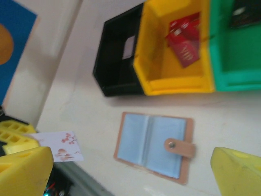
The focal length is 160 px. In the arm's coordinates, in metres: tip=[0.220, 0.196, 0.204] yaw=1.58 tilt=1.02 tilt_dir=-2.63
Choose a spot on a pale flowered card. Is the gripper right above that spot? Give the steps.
Pale flowered card: at (59, 150)
Going straight down, the gripper lands at: (212, 159)
Gap right in the image ~ -0.163 m
Gap up in the image ~ 0.009 m
Image right, in the arm's axes = (cos(yaw), sin(yaw)) = (cos(1.58), sin(1.58)) = (-0.009, 1.000)
Image up, in the arm's axes = (-sin(yaw), cos(yaw)) = (-1.000, -0.009)
Move = gap right * image right + gap up * image up = -0.163 * (-0.009, 1.000) + 0.009 * (-1.000, -0.009) = (-0.008, -0.163) m
Goal = tip + move = (0.220, 0.196) + (-0.008, -0.163) = (0.212, 0.033) m
Length of the move = sqrt((-0.008)**2 + (-0.163)**2) = 0.163 m
Lined up (within 0.02 m)? 0.163 >= 0.02, so no
